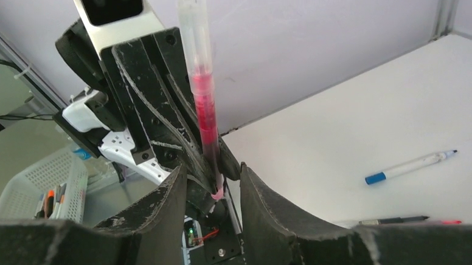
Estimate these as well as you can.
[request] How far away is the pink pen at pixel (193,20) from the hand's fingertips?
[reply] Around 8.1 cm, I'd say.
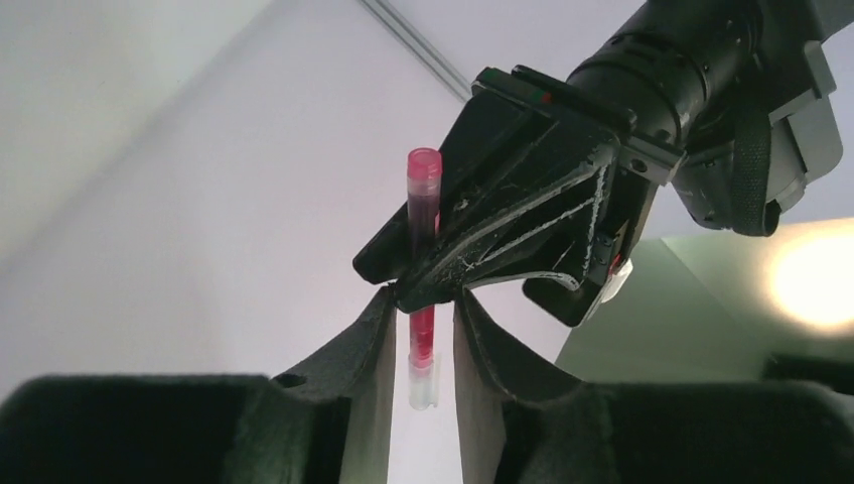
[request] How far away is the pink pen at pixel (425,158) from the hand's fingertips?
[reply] Around 4.9 cm, I'd say.
